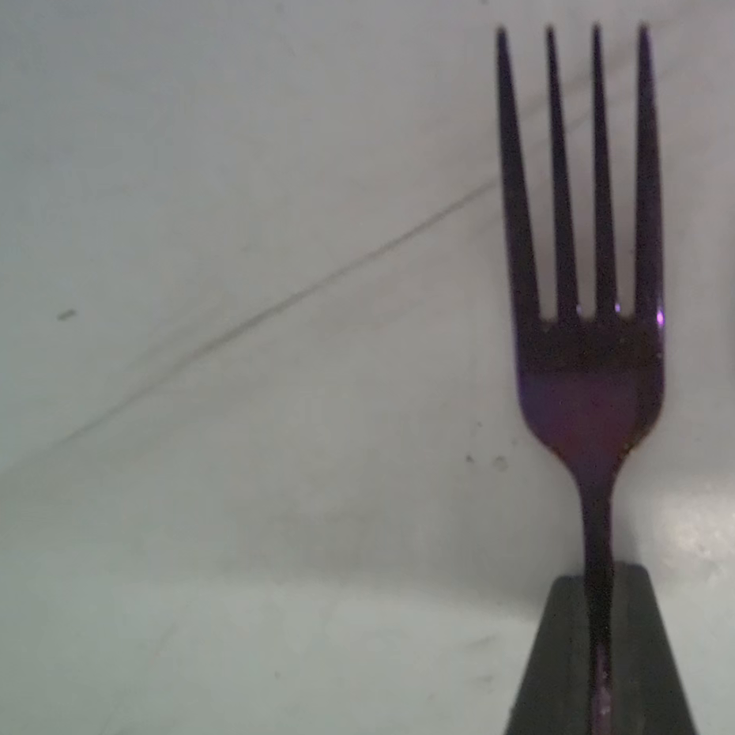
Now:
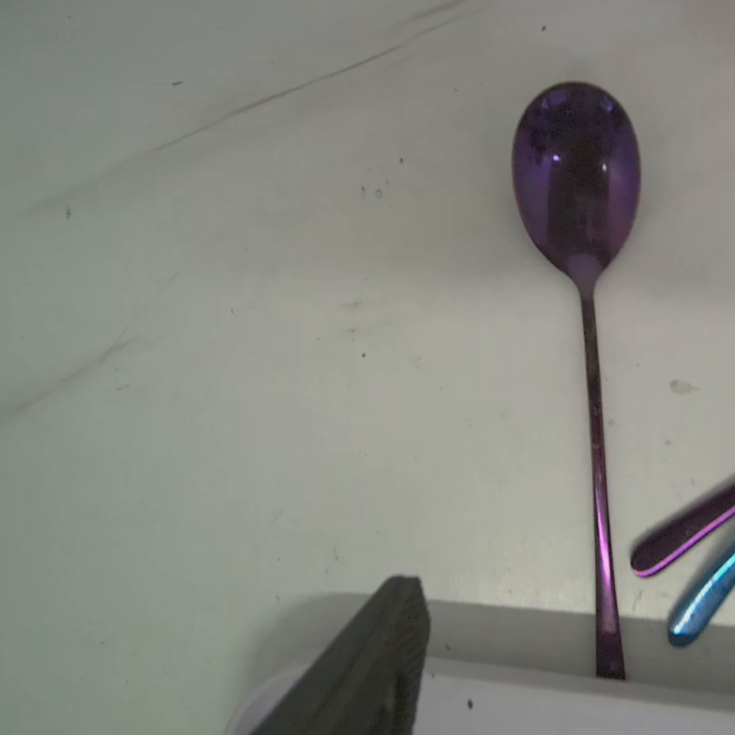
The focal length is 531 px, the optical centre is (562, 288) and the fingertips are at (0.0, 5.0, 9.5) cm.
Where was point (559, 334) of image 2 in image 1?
out of view
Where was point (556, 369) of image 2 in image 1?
out of view
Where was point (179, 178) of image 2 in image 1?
[129, 481]
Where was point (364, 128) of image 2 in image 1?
[456, 349]
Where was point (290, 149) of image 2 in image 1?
[320, 407]
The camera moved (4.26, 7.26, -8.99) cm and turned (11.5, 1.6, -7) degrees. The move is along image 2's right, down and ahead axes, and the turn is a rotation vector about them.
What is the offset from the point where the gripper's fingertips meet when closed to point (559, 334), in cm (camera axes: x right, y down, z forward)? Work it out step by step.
Match in image 1: out of view, so can't triangulate
Depth ≈ 17.6 cm
Right of the camera = (x - centre x) * depth / focal length = (559 - 562) * 17.6 / 531 = -0.1 cm
Down from the camera = (y - centre y) * depth / focal length = (334 - 288) * 17.6 / 531 = 1.5 cm
Offset = (right, down, depth) - fingertips = (-0.1, 1.5, 17.6) - (0.0, 5.0, 9.5) = (-0.1, -3.5, 8.1) cm
Would the fingertips close on that exact spot? no
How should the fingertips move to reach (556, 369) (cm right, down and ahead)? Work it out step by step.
Match in image 1: out of view, so can't triangulate
Depth ≈ 17.7 cm
Right of the camera ≈ -0.2 cm
Down from the camera ≈ 2.5 cm
Offset = (right, down, depth) - fingertips = (-0.2, 2.5, 17.7) - (0.0, 5.0, 9.5) = (-0.2, -2.5, 8.2) cm
Would the fingertips close on that exact spot? no
